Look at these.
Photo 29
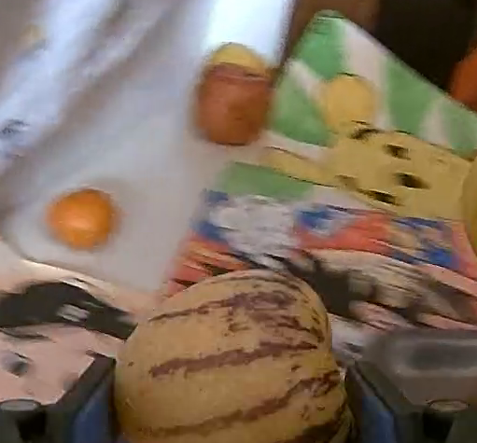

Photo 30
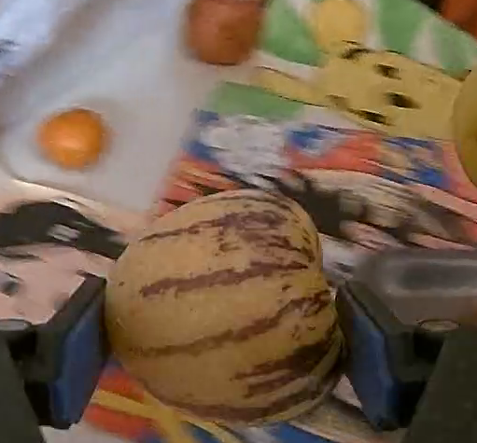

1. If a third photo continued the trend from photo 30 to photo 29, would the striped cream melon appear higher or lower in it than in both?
lower
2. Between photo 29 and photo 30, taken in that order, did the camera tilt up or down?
down
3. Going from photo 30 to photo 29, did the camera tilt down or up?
up
